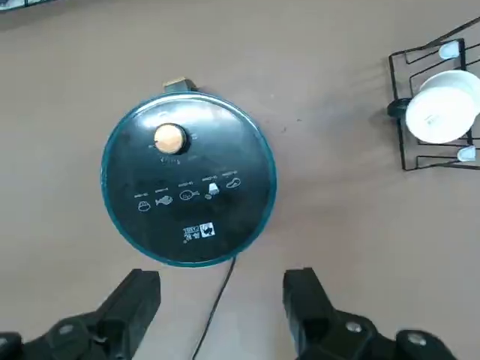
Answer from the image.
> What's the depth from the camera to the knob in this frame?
31.4 centimetres
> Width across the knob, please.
3.3 centimetres
